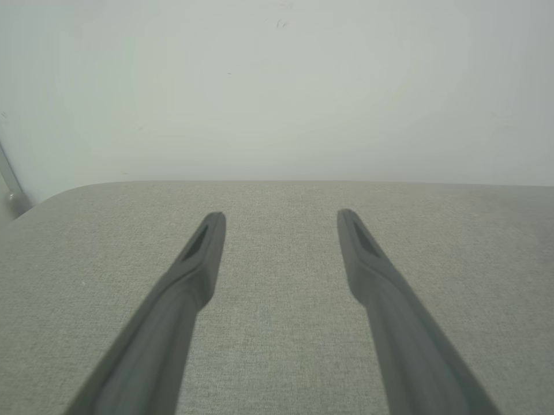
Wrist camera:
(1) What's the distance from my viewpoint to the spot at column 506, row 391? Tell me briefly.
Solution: From the lens, the spot at column 506, row 391 is about 7.6 inches away.
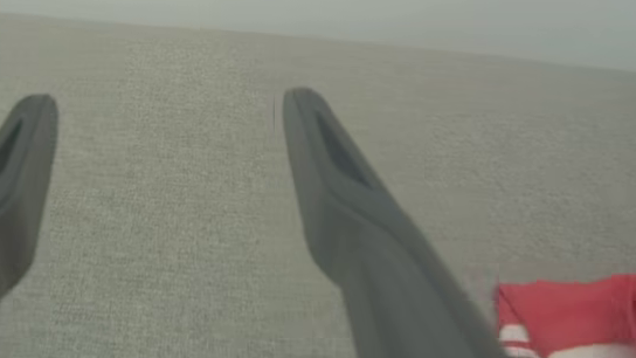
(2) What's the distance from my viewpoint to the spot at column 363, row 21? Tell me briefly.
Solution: From the lens, the spot at column 363, row 21 is about 26.7 inches away.
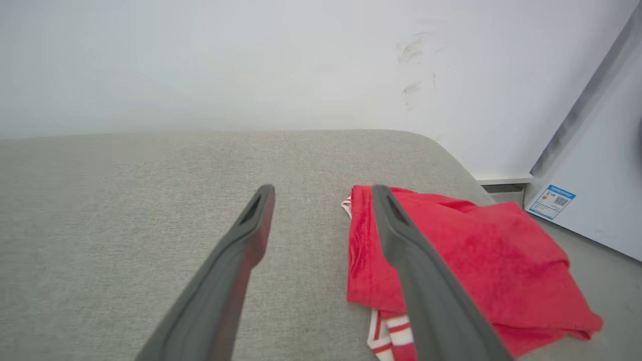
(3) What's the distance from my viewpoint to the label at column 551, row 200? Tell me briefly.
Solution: From the lens, the label at column 551, row 200 is about 28.8 inches away.
